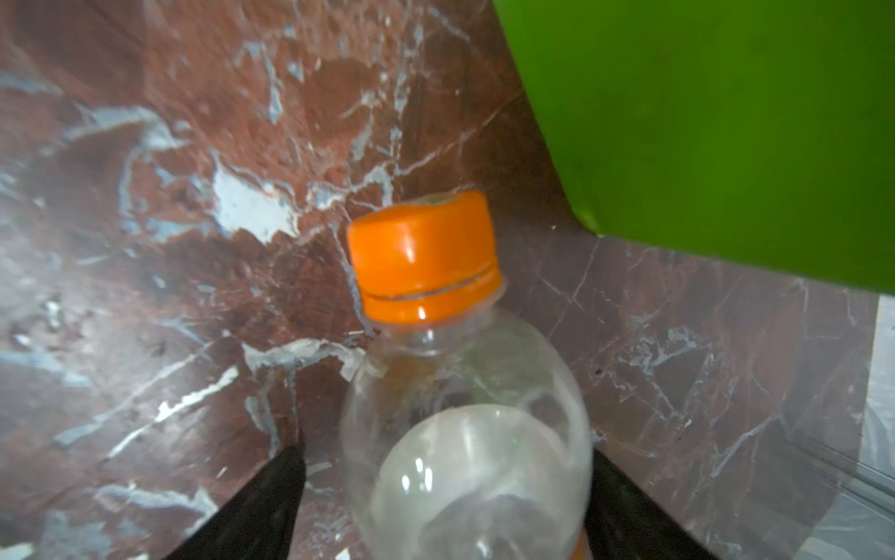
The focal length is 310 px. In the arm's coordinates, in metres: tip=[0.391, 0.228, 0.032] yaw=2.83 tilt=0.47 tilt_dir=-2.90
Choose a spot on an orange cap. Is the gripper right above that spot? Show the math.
Orange cap: pixel (421, 248)
Going straight down, the gripper lands at: (408, 419)
Error right in the picture ≈ -0.012 m, ignoring height (the point only appears right of the landing spot because of the viewpoint)
Error up in the picture ≈ 0.063 m
Picture right, in the arm's axes = (cos(yaw), sin(yaw)) = (cos(2.83), sin(2.83)) = (-0.952, 0.307)
Picture up, in the arm's axes = (-sin(yaw), cos(yaw)) = (-0.307, -0.952)
Move = error right × picture right + error up × picture up = -0.012 × (-0.952, 0.307) + 0.063 × (-0.307, -0.952) = (-0.008, -0.064) m
Goal = tip + move = (0.391, 0.228) + (-0.008, -0.064) = (0.383, 0.164) m
Distance to move = √((-0.008)² + (-0.064)²) = 0.064 m
Lined up (within 0.02 m)? 0.064 ≥ 0.02, so no
